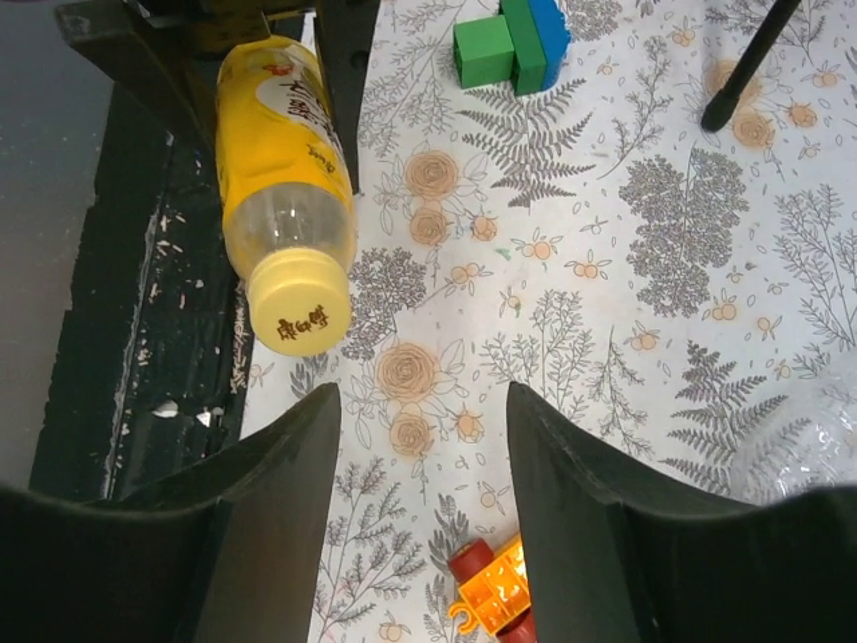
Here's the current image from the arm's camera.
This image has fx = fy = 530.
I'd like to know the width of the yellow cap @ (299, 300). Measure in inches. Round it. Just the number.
1
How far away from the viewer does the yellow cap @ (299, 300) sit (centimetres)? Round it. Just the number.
15
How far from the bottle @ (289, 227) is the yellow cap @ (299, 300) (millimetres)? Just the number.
31
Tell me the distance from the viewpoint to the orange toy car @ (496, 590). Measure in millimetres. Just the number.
305
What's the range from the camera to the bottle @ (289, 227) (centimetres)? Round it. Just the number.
17
